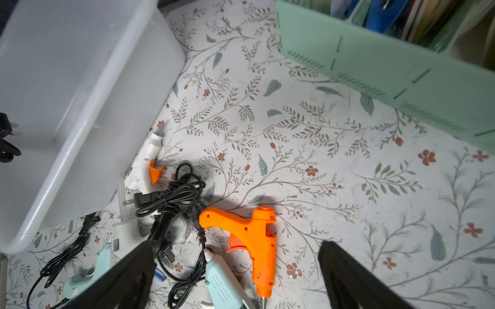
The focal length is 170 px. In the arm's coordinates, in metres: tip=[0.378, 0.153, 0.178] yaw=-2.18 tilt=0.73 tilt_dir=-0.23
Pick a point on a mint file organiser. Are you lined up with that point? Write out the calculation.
Mint file organiser: pixel (442, 90)
Going straight down, the gripper lands at: (276, 215)
Offset right in the image ≈ 0.166 m
Offset up in the image ≈ 0.118 m
Image right, in the arm's axes = (cos(yaw), sin(yaw)) = (cos(-2.18), sin(-2.18)) = (-0.572, -0.820)
Image up, in the arm's axes = (-sin(yaw), cos(yaw)) = (0.820, -0.572)
Move = offset right * image right + offset up * image up = 0.166 * (-0.572, -0.820) + 0.118 * (0.820, -0.572) = (0.002, -0.204) m
Goal = tip + move = (0.378, 0.153) + (0.002, -0.204) = (0.380, -0.051) m
Distance to move = sqrt(0.002^2 + (-0.204)^2) = 0.204 m
Lined up (within 0.02 m)? 0.204 >= 0.02, so no
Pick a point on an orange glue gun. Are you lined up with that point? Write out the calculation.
Orange glue gun: pixel (251, 238)
Going straight down, the gripper lands at: (276, 215)
Offset right in the image ≈ -0.033 m
Offset up in the image ≈ -0.030 m
Image right, in the arm's axes = (cos(yaw), sin(yaw)) = (cos(-2.18), sin(-2.18)) = (-0.572, -0.820)
Image up, in the arm's axes = (-sin(yaw), cos(yaw)) = (0.820, -0.572)
Move = offset right * image right + offset up * image up = -0.033 * (-0.572, -0.820) + (-0.030) * (0.820, -0.572) = (-0.006, 0.044) m
Goal = tip + move = (0.378, 0.153) + (-0.006, 0.044) = (0.372, 0.197) m
Distance to move = sqrt((-0.006)^2 + 0.044^2) = 0.044 m
Lined up (within 0.02 m)? 0.044 >= 0.02, so no
